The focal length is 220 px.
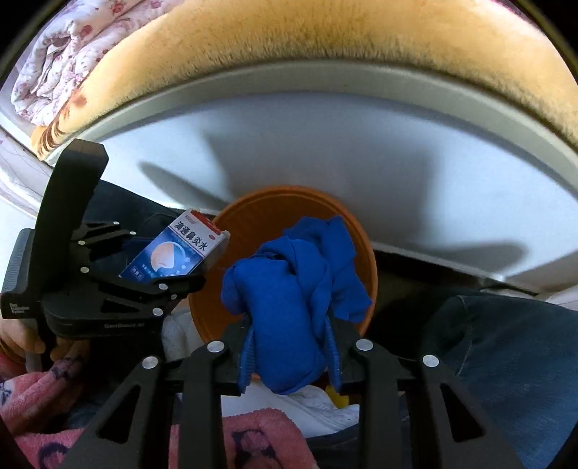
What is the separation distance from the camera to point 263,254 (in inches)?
4.55

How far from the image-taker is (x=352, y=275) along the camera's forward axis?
0.415 feet

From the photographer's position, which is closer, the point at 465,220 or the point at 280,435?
the point at 280,435

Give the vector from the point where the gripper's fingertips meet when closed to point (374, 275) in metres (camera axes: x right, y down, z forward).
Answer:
(0.087, -0.010, 0.096)

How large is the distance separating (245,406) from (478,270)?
470 mm

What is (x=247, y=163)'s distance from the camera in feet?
0.850

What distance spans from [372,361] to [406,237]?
0.308 m

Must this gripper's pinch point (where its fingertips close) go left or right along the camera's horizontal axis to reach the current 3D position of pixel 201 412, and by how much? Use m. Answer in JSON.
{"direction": "left", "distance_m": 0.025}

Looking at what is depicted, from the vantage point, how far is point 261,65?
94mm

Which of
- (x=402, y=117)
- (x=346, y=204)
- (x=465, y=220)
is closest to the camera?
(x=402, y=117)

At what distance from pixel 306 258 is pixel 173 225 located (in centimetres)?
14.6

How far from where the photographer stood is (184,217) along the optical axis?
19.5 centimetres

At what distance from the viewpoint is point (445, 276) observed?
39.6cm

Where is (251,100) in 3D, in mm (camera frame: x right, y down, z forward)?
(-32, -120, 146)

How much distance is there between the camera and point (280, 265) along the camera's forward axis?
0.105m

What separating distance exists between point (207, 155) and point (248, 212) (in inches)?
3.94

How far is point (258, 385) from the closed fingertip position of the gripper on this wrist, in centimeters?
16.5

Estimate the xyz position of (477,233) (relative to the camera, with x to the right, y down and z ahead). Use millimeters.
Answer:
(252, -23, 223)

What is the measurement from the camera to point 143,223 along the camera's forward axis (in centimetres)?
26.0

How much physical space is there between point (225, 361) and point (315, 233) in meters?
0.088

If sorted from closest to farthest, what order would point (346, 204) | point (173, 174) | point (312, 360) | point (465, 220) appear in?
1. point (312, 360)
2. point (465, 220)
3. point (346, 204)
4. point (173, 174)

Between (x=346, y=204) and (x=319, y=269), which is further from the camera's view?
(x=346, y=204)

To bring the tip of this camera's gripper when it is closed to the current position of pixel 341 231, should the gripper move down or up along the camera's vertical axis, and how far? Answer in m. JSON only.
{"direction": "up", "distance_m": 0.048}

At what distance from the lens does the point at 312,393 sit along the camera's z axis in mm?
265

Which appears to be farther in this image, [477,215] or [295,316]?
[477,215]

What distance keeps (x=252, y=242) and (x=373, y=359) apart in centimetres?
32.2

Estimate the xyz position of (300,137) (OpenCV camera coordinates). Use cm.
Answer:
(0.8, -10.3, 18.4)
